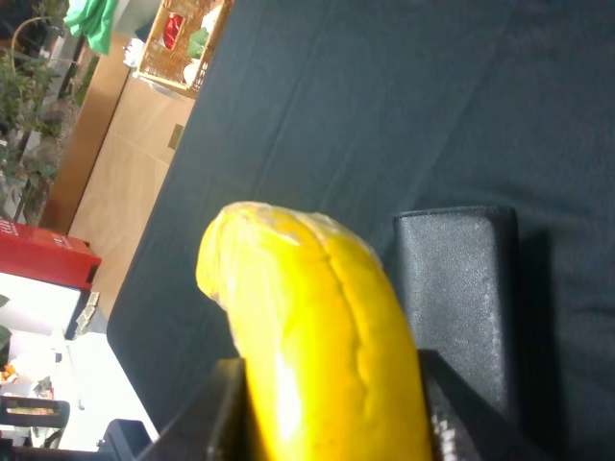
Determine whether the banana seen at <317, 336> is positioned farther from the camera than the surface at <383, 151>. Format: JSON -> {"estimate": false}
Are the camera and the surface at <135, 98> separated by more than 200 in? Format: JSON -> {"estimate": false}
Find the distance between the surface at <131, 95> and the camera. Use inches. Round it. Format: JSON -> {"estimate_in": 134}
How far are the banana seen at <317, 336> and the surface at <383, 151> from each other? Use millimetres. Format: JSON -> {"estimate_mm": 338}
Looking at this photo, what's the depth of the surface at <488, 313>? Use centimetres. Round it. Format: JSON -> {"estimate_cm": 28}
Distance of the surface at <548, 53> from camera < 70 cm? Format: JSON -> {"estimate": true}
